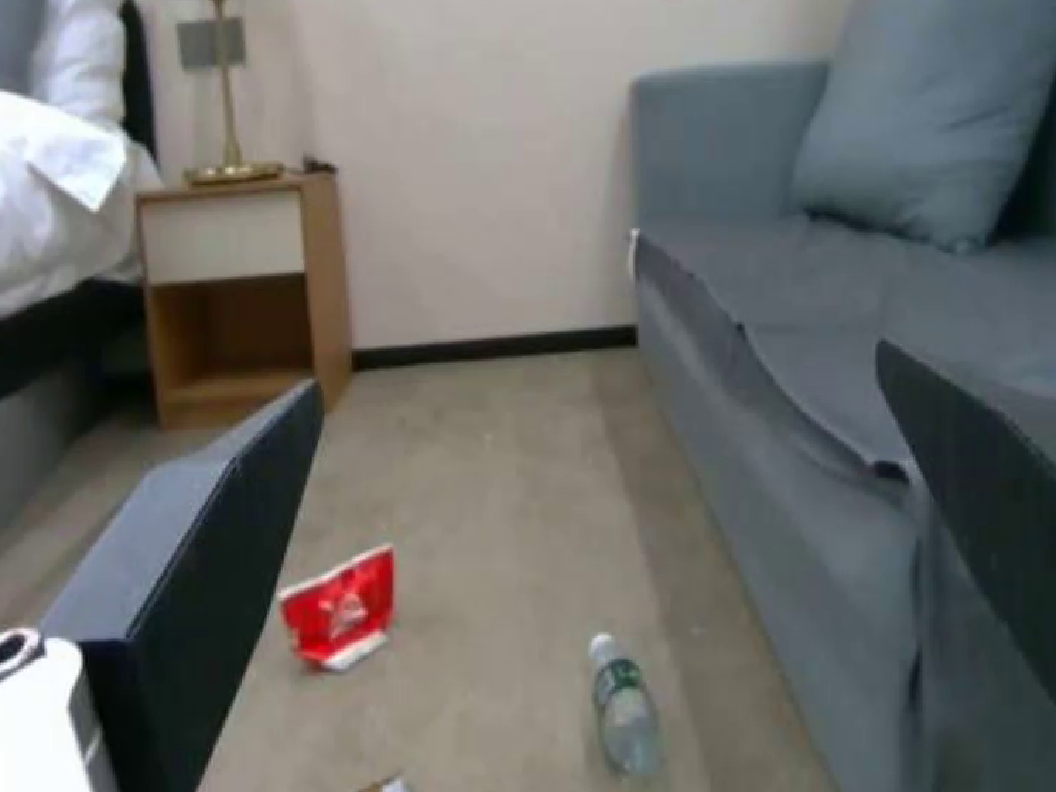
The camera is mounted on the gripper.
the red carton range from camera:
90 cm
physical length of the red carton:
14 cm
